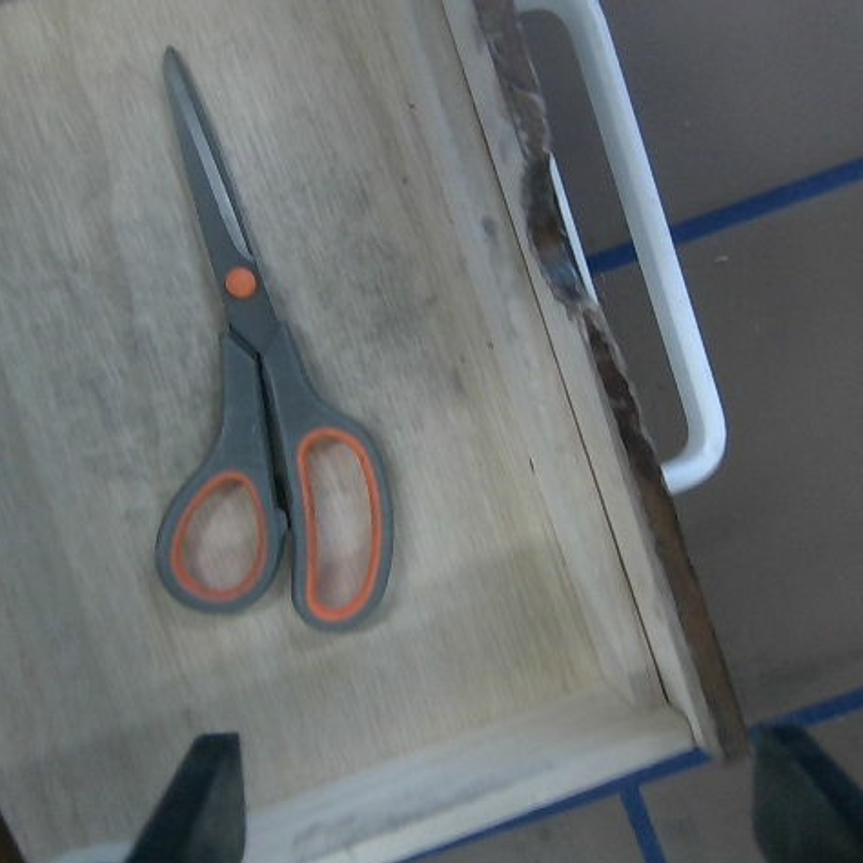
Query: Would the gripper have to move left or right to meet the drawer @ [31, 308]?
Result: left
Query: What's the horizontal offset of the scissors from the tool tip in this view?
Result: 6.5 cm left
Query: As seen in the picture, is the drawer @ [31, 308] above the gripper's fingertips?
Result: yes
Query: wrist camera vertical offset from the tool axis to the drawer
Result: 8.8 cm up
